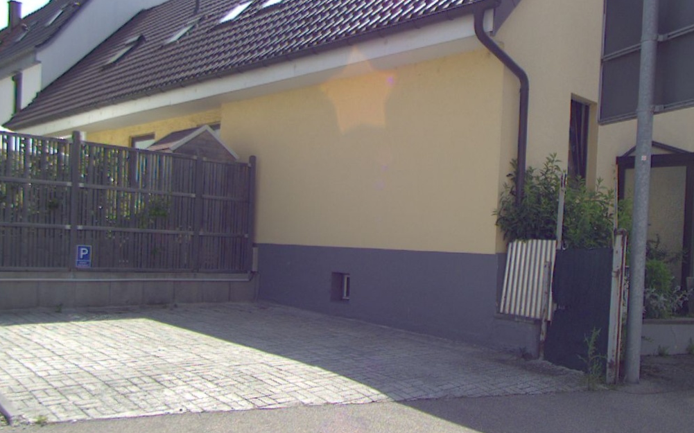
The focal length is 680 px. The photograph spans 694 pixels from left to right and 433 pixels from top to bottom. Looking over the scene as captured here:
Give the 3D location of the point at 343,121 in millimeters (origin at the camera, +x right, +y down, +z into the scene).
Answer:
(-35, -1346, 10233)

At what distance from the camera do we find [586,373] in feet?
21.9

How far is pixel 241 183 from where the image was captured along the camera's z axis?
11736 millimetres

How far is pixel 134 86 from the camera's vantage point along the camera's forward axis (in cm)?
1402

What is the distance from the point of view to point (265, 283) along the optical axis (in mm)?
11544

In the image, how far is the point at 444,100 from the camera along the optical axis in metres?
8.78

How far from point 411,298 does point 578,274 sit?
251cm

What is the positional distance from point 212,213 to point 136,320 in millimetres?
2950

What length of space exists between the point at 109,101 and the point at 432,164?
8823mm

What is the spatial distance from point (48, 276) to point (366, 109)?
5.00 metres

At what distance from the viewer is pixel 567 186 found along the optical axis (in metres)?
8.25

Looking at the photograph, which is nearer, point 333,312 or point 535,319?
point 535,319

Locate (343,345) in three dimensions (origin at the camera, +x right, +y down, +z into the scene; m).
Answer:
(-0.04, 1.39, 7.58)

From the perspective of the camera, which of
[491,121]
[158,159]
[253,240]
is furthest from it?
[253,240]

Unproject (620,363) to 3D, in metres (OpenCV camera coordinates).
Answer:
(2.82, 1.46, 6.87)

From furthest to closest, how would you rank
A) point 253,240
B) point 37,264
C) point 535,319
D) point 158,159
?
1. point 253,240
2. point 158,159
3. point 37,264
4. point 535,319

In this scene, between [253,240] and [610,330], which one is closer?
[610,330]

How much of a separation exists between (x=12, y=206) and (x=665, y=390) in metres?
8.38

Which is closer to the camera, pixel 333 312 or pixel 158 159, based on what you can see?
pixel 333 312

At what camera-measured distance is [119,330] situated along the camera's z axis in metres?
7.86

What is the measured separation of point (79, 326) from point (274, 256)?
3.82m

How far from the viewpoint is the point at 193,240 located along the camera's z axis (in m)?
11.1

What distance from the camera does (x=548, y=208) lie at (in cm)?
801
